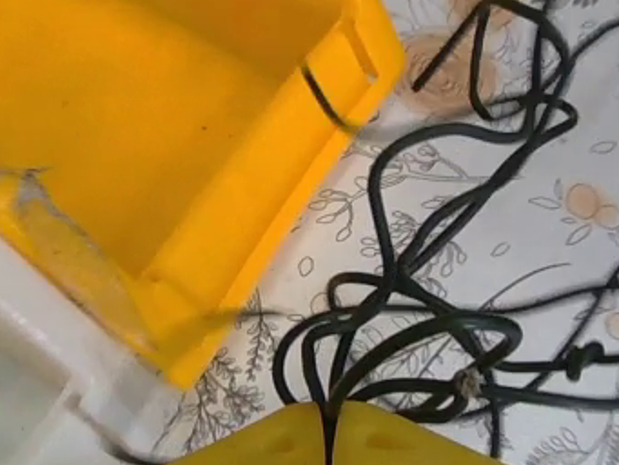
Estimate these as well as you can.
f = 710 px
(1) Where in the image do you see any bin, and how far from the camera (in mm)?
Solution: <93, 75>, 234 millimeters
